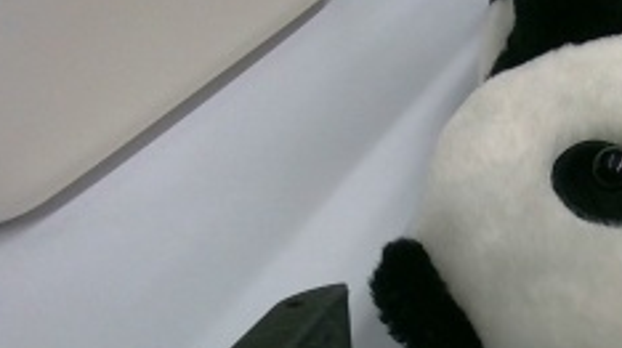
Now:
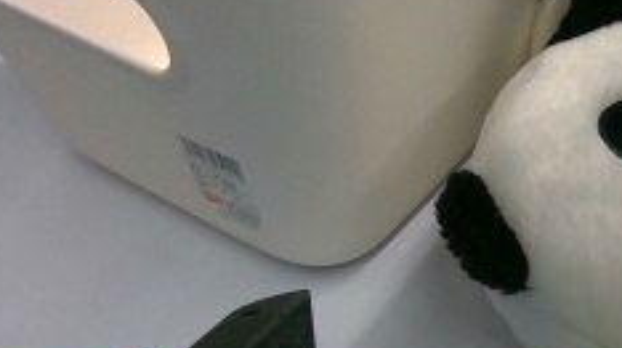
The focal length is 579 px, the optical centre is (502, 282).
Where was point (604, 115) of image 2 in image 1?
[558, 165]
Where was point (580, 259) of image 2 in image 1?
[543, 343]
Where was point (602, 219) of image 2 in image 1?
[564, 295]
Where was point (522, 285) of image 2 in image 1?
out of view
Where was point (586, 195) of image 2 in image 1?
[543, 266]
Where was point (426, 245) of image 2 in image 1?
hidden
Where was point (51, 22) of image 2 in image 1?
out of view
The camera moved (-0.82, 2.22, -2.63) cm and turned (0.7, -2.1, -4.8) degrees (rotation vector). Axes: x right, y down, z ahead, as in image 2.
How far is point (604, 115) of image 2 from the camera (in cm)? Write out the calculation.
Same point in image 1: (558, 165)
Lens distortion: small
With the camera's turn undone = (558, 165) rotated by (-0.7, 2.1, 4.8) degrees = (589, 178)
Parallax in y = 178 - 115 = 63 px
Pixels from centre = 178 - 282 = -104 px
Depth = (focal length * move down - pixels from centre * move ahead) / parallax = (579 * 2.22 - (-104) * (-2.63)) / 63 = (1285.38 - 273.52) / 63 = 1011.86 / 63 = 16.1 cm
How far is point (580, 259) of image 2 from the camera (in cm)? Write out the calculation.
Same point in image 1: (543, 343)
Lens distortion: small
With the camera's turn undone = (543, 343) rotated by (-0.7, 2.1, 4.8) degrees = (559, 354)
Parallax in y = 354 - 259 = 95 px
Pixels from centre = 354 - 282 = 72 px
Depth = (focal length * move down - pixels from centre * move ahead) / parallax = (579 * 2.22 - 72 * (-2.63)) / 95 = (1285.38 - (-189.36)) / 95 = 1474.74 / 95 = 15.5 cm
